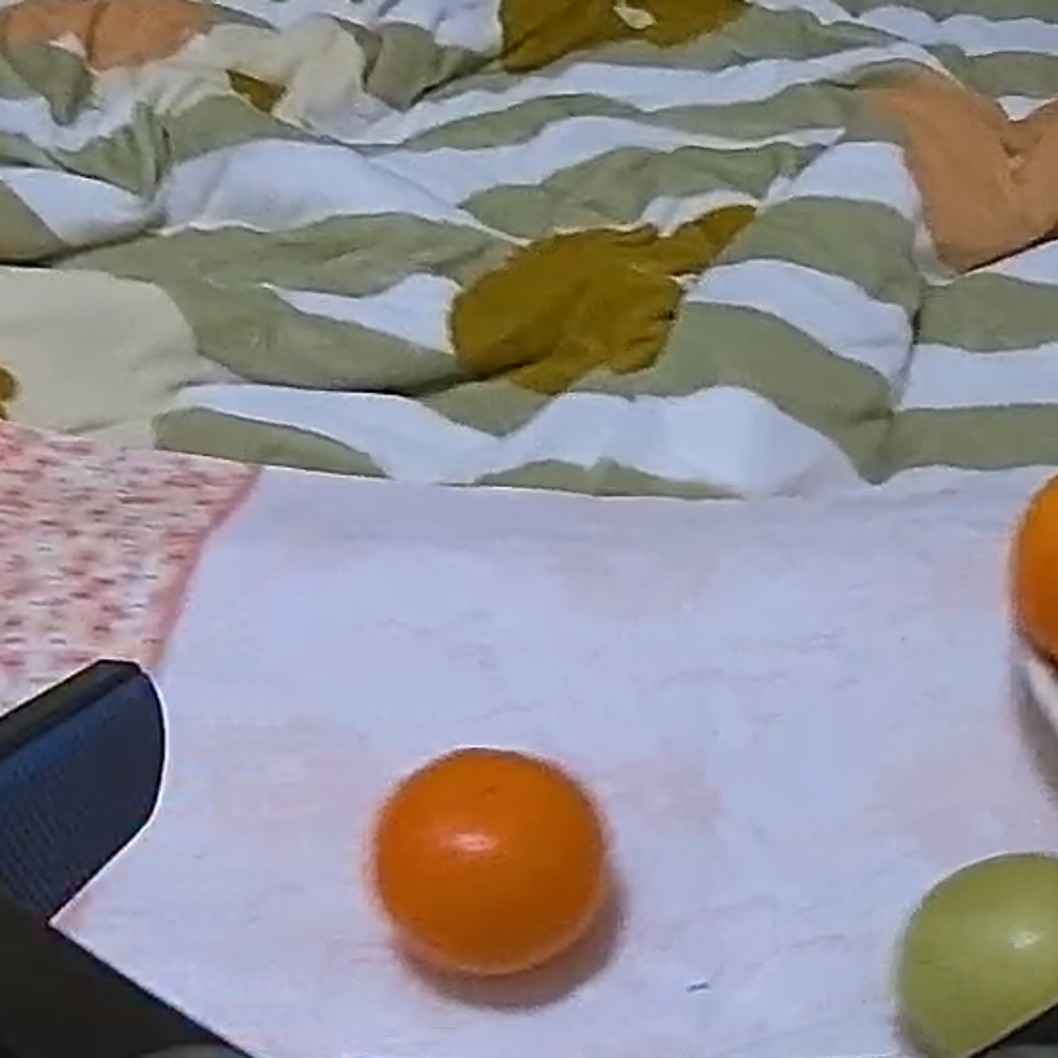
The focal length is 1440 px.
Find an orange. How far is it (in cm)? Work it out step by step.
Pixel: (482, 840)
Endpoints: (372, 861), (606, 861)
Size in the image = 606 - 372 = 234 px
Real size ≈ 5.6 cm
Distance from the camera = focal length × real size / size in the image = 1440 × 5.6 / 234 = 34.5 cm
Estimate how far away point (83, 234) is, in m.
0.969
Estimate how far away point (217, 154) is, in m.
1.018
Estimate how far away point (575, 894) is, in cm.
32.3
